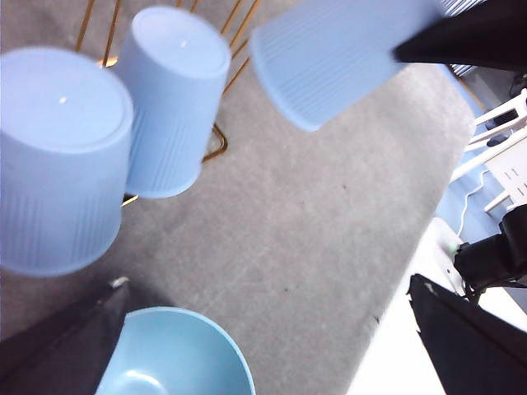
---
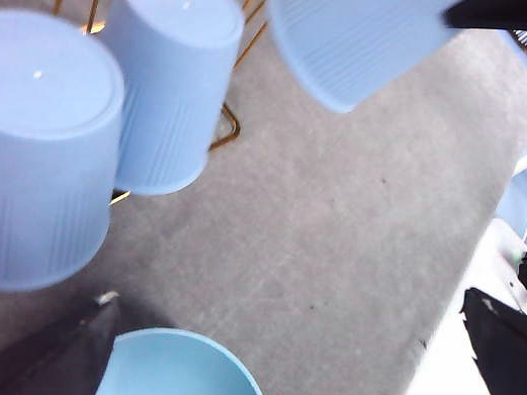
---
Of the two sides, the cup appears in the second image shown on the left.
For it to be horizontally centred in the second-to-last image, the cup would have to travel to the right.
